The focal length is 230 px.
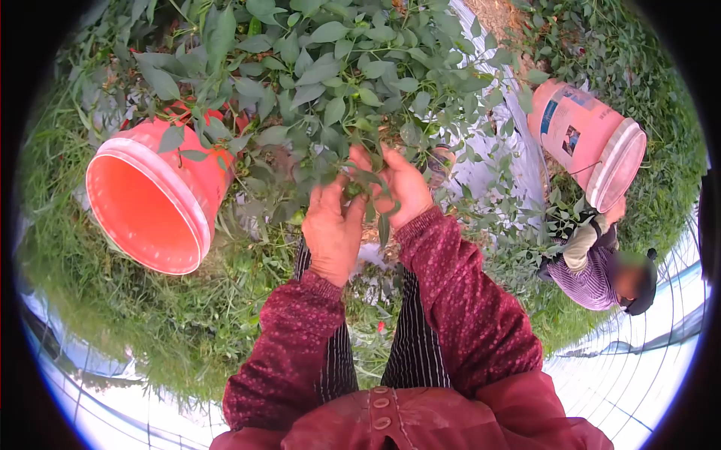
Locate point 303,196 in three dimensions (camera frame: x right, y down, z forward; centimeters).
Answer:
(-8.6, -4.3, 32.4)

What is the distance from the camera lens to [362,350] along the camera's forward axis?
1.508m

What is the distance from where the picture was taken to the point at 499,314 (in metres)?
0.206

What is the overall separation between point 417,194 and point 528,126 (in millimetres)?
671

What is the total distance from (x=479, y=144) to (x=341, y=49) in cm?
53.5

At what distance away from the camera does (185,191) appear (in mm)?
263

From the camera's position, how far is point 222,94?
170 millimetres

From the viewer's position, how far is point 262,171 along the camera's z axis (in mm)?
362

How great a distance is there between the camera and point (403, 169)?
27.6 centimetres

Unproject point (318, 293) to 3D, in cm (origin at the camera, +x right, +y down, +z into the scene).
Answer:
(-5.3, 7.7, 25.7)

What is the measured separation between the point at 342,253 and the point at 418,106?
0.685 ft

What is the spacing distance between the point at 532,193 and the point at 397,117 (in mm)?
743

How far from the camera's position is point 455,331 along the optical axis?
237 mm

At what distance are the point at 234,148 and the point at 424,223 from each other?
0.260m

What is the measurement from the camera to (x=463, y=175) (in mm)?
668

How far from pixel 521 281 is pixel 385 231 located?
0.996m

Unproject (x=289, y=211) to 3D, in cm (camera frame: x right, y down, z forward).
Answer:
(-11.3, -2.4, 33.8)

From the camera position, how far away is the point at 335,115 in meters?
0.243
